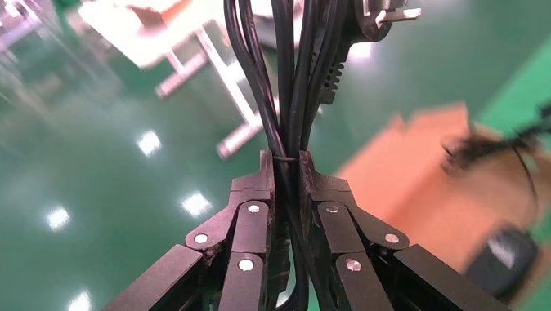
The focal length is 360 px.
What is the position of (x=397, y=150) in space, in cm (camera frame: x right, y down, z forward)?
(20.5, -0.8, 60.5)

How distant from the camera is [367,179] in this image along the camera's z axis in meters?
0.59

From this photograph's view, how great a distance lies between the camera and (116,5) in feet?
5.53

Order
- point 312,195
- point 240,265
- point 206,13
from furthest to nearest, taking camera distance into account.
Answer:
point 206,13 → point 312,195 → point 240,265

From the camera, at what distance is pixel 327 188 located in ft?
0.45

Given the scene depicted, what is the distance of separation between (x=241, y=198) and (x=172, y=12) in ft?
4.73

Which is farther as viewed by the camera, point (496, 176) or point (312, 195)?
point (496, 176)

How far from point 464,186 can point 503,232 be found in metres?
0.10

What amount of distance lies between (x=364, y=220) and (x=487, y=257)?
405 mm

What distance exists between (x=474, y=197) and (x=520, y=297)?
148 millimetres

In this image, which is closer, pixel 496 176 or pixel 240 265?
pixel 240 265

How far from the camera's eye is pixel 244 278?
0.293 feet

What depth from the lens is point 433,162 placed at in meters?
0.54

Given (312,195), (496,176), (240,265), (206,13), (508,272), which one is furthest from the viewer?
(206,13)

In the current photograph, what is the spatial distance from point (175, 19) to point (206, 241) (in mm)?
1427

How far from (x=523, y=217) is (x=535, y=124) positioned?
14.0 cm

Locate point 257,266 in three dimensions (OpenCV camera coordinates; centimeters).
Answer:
(-0.5, 2.9, 9.4)

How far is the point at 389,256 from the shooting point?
104 mm

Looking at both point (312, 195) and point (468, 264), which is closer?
point (312, 195)

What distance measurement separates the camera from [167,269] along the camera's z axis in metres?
0.09

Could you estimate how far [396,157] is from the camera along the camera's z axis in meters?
0.59

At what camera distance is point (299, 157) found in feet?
0.51

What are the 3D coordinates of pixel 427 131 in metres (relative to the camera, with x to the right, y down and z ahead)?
(0.254, -0.041, 0.600)
